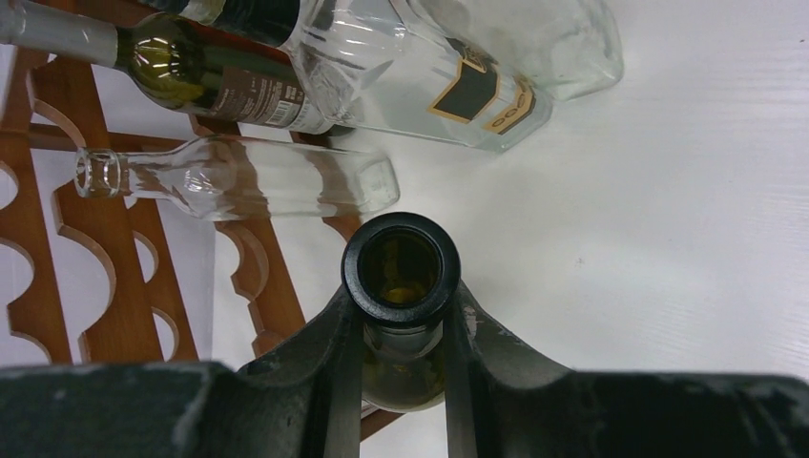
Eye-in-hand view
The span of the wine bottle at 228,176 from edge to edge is 2.4 inches.
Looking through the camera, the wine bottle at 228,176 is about 11.3 inches away.
